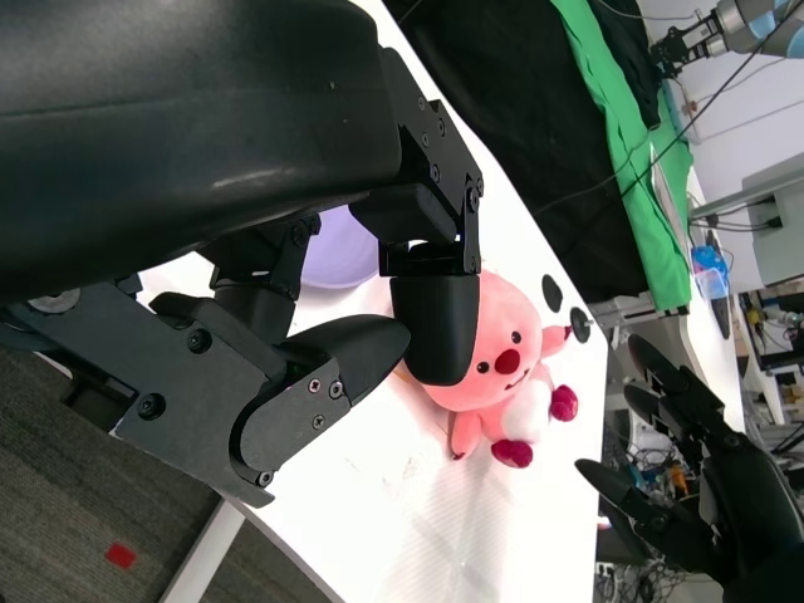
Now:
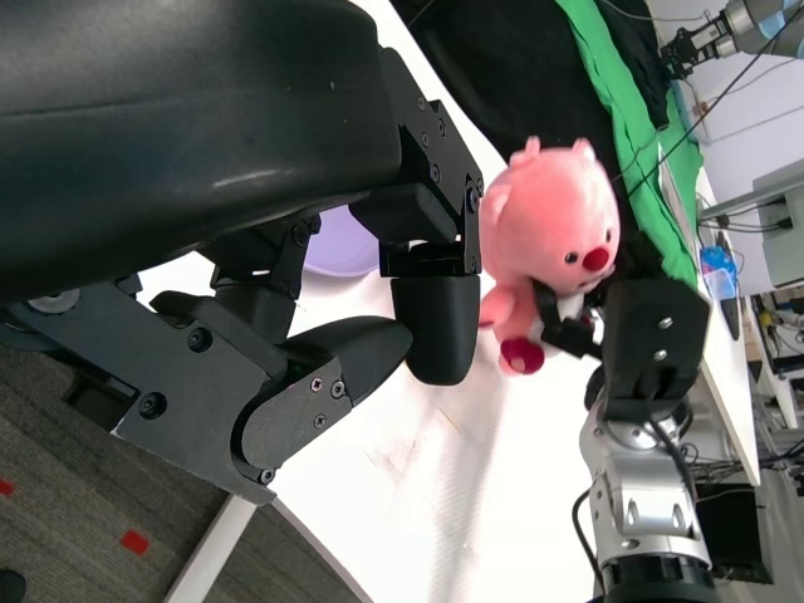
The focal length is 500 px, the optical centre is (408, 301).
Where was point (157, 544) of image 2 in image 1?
[144, 557]
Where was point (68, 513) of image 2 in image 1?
[50, 527]
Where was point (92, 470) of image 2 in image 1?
[75, 482]
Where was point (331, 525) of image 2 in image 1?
[325, 551]
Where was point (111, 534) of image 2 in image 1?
[95, 548]
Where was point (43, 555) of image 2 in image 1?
[23, 573]
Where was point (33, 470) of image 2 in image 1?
[12, 484]
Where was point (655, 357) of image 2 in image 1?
moved
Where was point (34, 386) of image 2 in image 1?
[13, 396]
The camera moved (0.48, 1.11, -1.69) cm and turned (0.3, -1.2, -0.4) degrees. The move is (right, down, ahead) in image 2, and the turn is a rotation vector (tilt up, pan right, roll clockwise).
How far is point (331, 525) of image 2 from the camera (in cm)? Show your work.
Match in image 1: (325, 551)
Lens distortion: small
With the camera's turn undone = (325, 551) rotated by (-0.3, 1.2, 0.4) degrees = (334, 553)
Parallax in y = 553 - 525 = 28 px
Pixels from centre = 553 - 301 = 252 px
Depth = (focal length · move down - pixels from centre · move ahead) / parallax = (500 · 1.11 - 252 · (-1.69)) / 28 = (555 - (-425.88)) / 28 = 980.88 / 28 = 35.0 cm
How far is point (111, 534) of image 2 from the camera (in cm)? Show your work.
Match in image 1: (95, 548)
Lens distortion: small
With the camera's turn undone = (95, 548) rotated by (-0.3, 1.2, 0.4) degrees = (107, 546)
Parallax in y = 546 - 534 = 12 px
Pixels from centre = 546 - 301 = 245 px
Depth = (focal length · move down - pixels from centre · move ahead) / parallax = (500 · 1.11 - 245 · (-1.69)) / 12 = (555 - (-414.05)) / 12 = 969.05 / 12 = 80.8 cm
